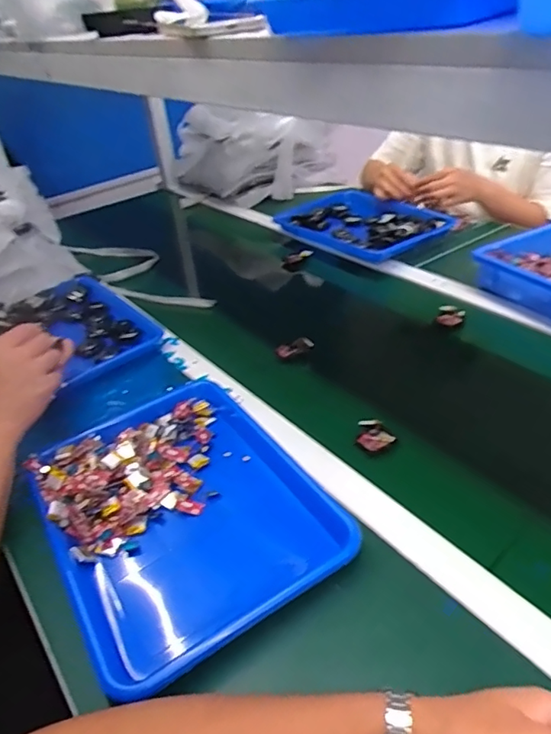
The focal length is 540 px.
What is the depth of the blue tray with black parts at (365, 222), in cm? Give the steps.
Edge pixels: (274, 217), (456, 223)
Physical size ~ 37.5 cm
Size in pixels = sqrt((456 - 274)**2 + (223 - 217)**2) = 182 px
Depth = focal length * physical size / size in pixels = 540 * 37.5 / 182 = 111.3 cm
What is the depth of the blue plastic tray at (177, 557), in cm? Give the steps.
Edge pixels: (102, 690), (354, 519)
Physical size ~ 31.6 cm
Size in pixels = sqrt((354 - 102)**2 + (690 - 519)**2) = 305 px
Depth = focal length * physical size / size in pixels = 540 * 31.6 / 305 = 55.9 cm
